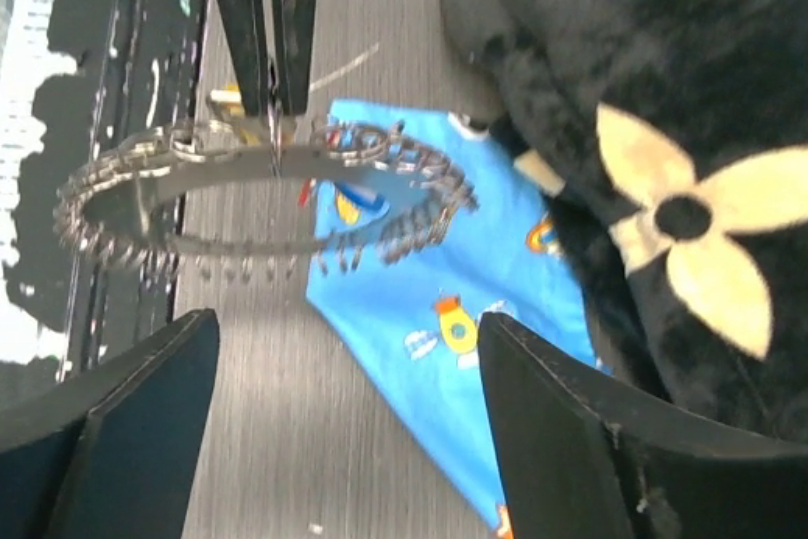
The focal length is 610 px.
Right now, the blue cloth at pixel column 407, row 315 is 24.4 cm from the gripper tips.
